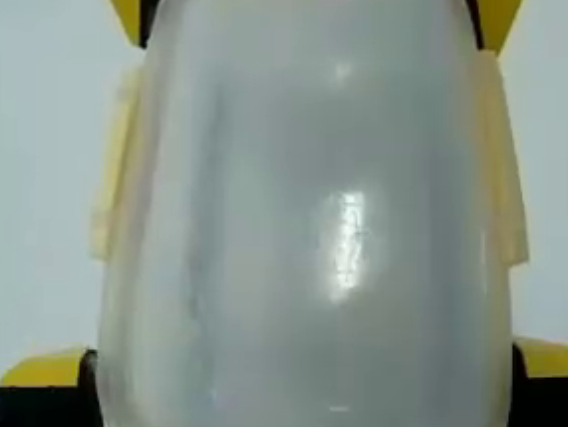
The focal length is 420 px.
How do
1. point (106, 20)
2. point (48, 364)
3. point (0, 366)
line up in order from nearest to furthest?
point (48, 364) → point (0, 366) → point (106, 20)

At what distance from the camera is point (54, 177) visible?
0.687ft

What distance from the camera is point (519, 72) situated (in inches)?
7.16

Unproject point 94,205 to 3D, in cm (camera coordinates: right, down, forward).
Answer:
(-9.7, -0.2, 20.0)

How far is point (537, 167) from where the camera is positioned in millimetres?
169

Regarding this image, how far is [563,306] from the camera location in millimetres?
153

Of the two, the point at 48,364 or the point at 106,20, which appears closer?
the point at 48,364

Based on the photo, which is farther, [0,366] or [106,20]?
[106,20]

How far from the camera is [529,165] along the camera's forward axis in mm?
170

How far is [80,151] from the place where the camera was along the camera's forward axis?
210 mm

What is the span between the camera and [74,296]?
0.623 ft

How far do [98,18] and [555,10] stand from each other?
287 mm

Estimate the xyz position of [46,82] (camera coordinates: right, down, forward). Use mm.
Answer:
(-153, -78, 229)

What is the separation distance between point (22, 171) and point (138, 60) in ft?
0.316

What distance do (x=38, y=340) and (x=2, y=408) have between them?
0.138m

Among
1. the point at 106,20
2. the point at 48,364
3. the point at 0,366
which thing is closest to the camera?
the point at 48,364

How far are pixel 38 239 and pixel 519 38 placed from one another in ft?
0.925

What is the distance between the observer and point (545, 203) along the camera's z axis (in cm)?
16.5

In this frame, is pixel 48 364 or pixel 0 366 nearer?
pixel 48 364

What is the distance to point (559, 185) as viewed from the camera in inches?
6.51

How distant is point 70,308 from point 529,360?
0.195m

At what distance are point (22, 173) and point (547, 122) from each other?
28.7 centimetres

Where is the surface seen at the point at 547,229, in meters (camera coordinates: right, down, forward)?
(0.117, 0.011, 0.162)
